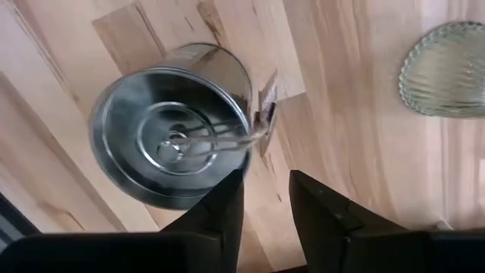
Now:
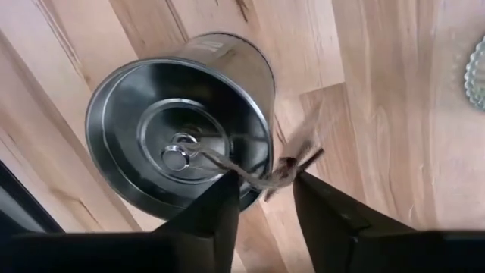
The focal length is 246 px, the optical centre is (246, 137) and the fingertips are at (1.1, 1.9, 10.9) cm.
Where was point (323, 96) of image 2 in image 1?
[288, 105]
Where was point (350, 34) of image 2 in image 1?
[307, 52]
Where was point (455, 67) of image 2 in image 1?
[391, 77]
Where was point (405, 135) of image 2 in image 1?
[358, 134]
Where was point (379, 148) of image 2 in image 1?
[339, 147]
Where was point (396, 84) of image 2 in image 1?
[347, 92]
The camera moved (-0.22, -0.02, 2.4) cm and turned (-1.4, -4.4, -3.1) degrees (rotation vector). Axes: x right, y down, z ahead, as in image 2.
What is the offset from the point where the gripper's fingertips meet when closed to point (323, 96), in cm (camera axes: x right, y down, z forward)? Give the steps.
In image 1: (288, 105)
Lens distortion: small
With the camera's turn undone = (288, 105) rotated by (1.4, 4.4, 3.1) degrees = (310, 101)
Shift in x = 310 - 323 = -13 px
Pixels from centre = 310 - 246 = 64 px
Depth = (focal length * move right - pixels from centre * move ahead) / shift = (246 * (-0.22) - 64 * 2.4) / (-13) = (-54.12 - 153.6) / (-13) = -207.72 / (-13) = 16.0 cm
Right of the camera = (x - centre x) * depth / focal length = (323 - 246) * 16.0 / 246 = 5.0 cm
Down from the camera = (y - centre y) * depth / focal length = (96 - 137) * 16.0 / 246 = -2.7 cm
From the fingertips = (right, down, depth) - fingertips = (5.0, -2.7, 16.0) - (1.1, 1.9, 10.9) = (3.9, -4.6, 5.1) cm
Would closing now pinch that exact spot? no
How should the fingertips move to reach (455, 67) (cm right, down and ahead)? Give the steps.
In image 1: (391, 77)
Lens distortion: small
With the camera's turn undone = (391, 77) rotated by (1.4, 4.4, 3.1) degrees = (422, 76)
Shift in x = 422 - 455 = -33 px
Pixels from centre = 422 - 246 = 176 px
Depth = (focal length * move right - pixels from centre * move ahead) / shift = (246 * (-0.22) - 176 * 2.4) / (-33) = (-54.12 - 422.4) / (-33) = -476.52 / (-33) = 14.4 cm
Right of the camera = (x - centre x) * depth / focal length = (455 - 246) * 14.4 / 246 = 12.2 cm
Down from the camera = (y - centre y) * depth / focal length = (67 - 137) * 14.4 / 246 = -4.1 cm
From the fingertips = (right, down, depth) - fingertips = (12.2, -4.1, 14.4) - (1.1, 1.9, 10.9) = (11.1, -6.0, 3.5) cm
Would closing now pinch that exact spot? no
